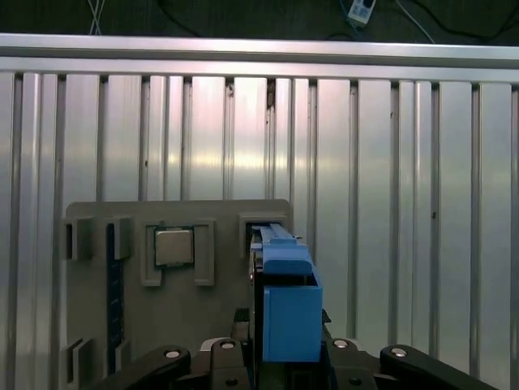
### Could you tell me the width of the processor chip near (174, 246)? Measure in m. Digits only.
0.03

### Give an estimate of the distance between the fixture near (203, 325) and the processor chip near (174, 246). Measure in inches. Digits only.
3

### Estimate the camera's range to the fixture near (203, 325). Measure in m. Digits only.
0.29

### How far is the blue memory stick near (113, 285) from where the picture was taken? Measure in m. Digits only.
0.28

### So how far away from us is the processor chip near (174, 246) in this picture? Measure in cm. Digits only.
29

